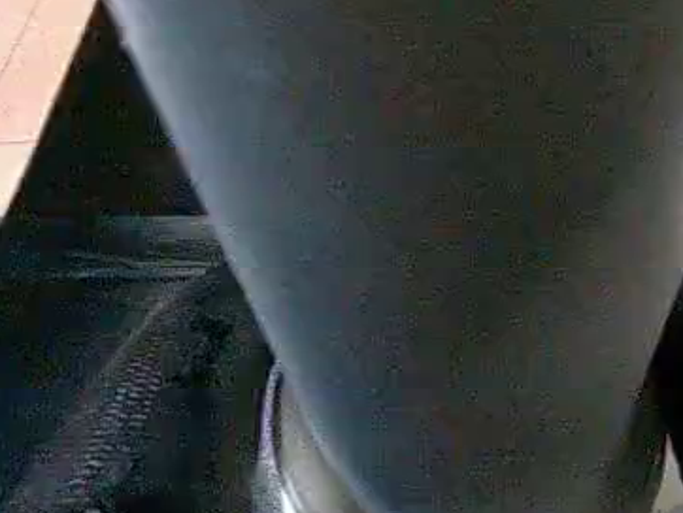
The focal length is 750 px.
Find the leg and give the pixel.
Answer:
(440, 132)

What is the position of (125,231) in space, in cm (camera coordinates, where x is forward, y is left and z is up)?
(19.5, 5.5, 0.7)

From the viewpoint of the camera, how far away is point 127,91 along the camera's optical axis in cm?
22.6

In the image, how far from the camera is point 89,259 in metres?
0.192

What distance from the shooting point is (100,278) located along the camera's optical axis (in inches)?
7.37

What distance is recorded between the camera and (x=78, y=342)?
177 millimetres

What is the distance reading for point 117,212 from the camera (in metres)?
0.200

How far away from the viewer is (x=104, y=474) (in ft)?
0.207

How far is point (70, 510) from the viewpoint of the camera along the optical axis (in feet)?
0.199

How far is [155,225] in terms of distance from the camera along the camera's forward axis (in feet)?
0.639
